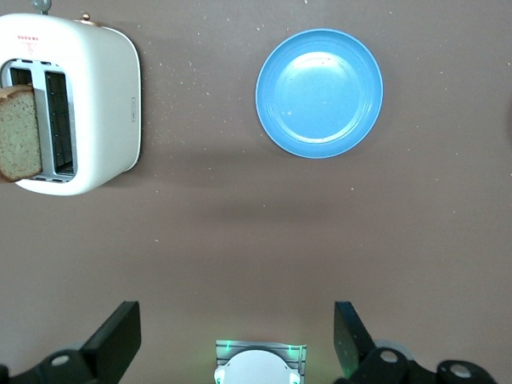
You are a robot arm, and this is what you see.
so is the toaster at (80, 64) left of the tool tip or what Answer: yes
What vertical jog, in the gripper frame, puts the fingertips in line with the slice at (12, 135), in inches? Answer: The TCP, moving up or down in the end effector's frame to center on the slice at (12, 135), needs to go 4 in up.
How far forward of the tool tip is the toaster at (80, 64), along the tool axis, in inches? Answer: Roughly 9 in ahead of the tips.
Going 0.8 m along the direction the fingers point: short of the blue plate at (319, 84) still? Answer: no
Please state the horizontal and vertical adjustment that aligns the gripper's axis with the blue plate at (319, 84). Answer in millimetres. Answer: The gripper should go 106 mm right and 189 mm up.
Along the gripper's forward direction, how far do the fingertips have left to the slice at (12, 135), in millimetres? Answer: 217 mm more.
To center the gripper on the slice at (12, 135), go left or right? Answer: I'd say left.
